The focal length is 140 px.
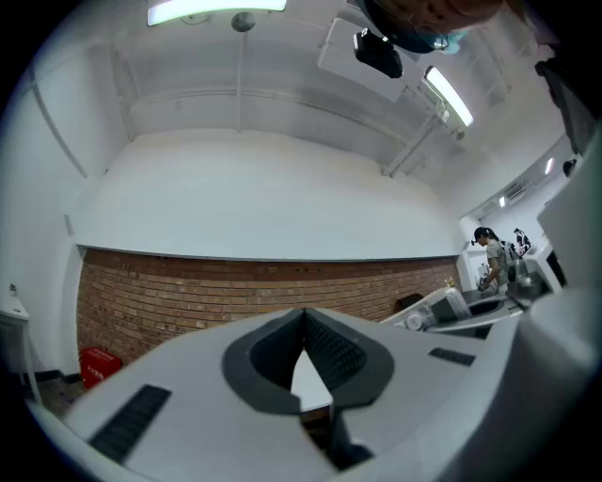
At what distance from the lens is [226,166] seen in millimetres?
1177

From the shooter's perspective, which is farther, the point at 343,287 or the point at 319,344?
the point at 343,287

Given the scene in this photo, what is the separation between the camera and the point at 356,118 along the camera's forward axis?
55.36 inches

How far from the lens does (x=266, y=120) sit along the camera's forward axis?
4.601 feet

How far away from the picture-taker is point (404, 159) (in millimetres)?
1702

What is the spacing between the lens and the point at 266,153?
53.98 inches

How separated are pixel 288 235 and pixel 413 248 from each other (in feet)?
4.824

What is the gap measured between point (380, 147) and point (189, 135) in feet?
8.651

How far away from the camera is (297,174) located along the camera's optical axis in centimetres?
135.2

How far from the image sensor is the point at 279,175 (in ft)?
4.218

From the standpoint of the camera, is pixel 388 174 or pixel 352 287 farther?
pixel 388 174

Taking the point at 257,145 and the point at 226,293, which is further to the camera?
the point at 257,145

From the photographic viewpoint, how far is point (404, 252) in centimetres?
133.9

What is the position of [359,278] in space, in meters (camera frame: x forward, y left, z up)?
(1.226, -0.545, -0.352)

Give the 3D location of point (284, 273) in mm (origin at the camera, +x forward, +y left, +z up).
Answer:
(1079, 124, -260)

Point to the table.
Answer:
(308, 377)

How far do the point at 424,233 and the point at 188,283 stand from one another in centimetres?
268.8

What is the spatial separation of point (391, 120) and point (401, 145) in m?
0.491
